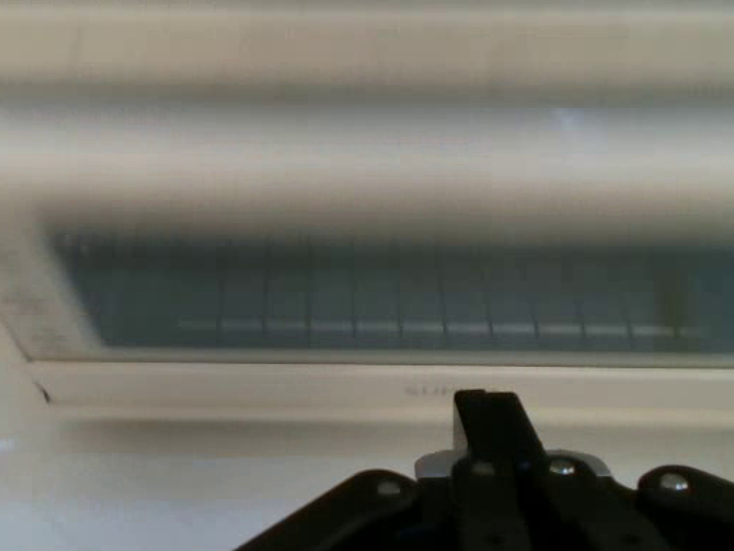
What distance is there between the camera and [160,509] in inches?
17.66

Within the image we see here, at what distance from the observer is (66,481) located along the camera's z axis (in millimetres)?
455

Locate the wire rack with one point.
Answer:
(418, 307)

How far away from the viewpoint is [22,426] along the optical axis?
47.5 cm

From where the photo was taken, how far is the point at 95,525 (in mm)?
442

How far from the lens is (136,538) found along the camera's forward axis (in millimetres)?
439

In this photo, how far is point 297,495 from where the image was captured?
1.490ft

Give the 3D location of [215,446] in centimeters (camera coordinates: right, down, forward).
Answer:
(-8.3, 9.4, 47.1)

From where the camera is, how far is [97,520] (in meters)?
0.444

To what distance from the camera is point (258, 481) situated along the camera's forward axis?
460 millimetres

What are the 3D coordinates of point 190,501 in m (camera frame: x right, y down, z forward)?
(-0.092, 0.119, 0.452)
